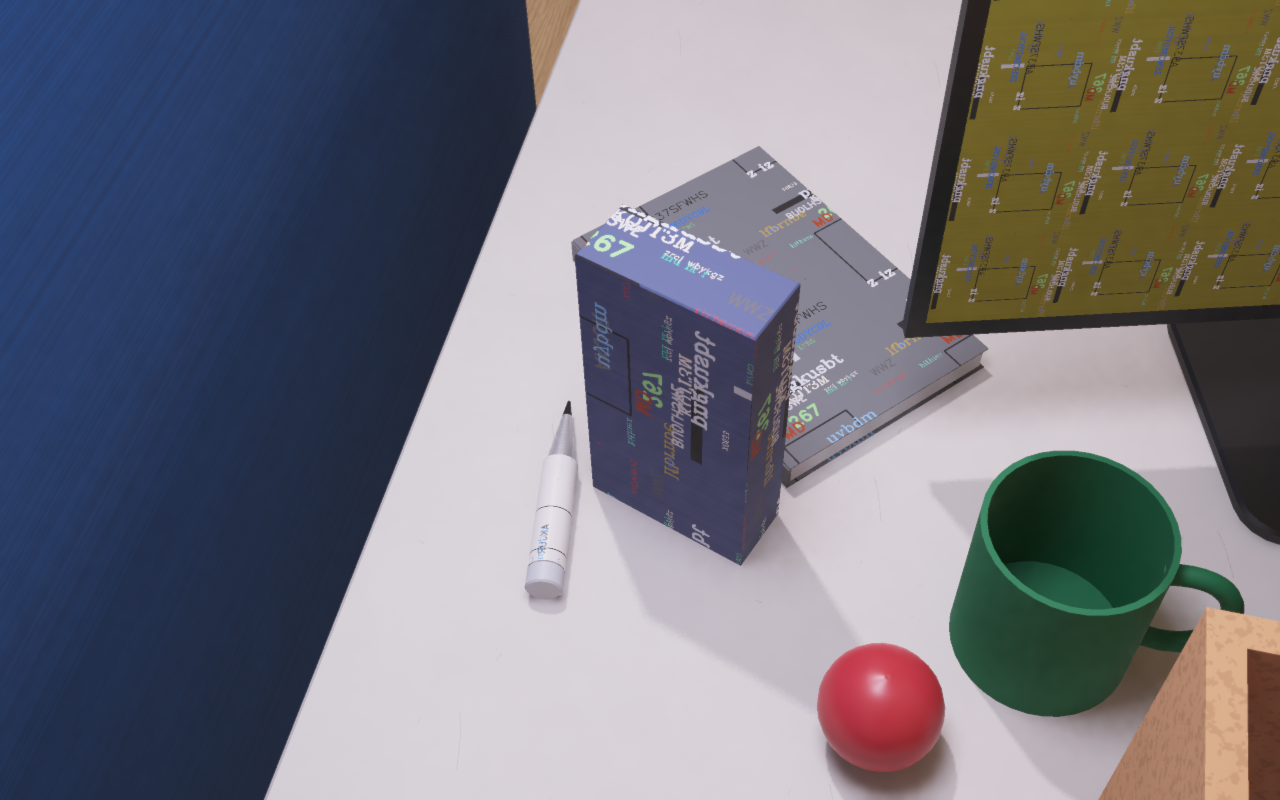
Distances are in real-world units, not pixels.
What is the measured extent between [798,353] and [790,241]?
0.086 meters

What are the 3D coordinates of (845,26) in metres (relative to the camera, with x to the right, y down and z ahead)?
(0.142, -0.258, 0.998)

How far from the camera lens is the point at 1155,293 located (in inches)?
27.25

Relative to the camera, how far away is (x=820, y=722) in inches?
25.43

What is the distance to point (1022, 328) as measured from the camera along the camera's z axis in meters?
0.708

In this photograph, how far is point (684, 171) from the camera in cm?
91.0

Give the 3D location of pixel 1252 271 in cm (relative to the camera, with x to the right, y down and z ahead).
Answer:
(29.0, -6.1, 68.4)

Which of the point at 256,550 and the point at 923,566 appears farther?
the point at 256,550

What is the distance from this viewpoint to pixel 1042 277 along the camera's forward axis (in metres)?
0.679

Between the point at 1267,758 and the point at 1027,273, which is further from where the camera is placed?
the point at 1027,273

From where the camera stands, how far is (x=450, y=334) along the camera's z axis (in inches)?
32.66

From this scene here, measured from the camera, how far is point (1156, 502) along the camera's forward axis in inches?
25.13

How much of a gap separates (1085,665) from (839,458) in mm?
182

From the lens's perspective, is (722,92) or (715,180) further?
(722,92)

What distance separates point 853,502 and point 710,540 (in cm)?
8.1

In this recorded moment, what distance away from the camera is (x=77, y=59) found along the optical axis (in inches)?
24.55

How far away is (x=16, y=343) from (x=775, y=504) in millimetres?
363
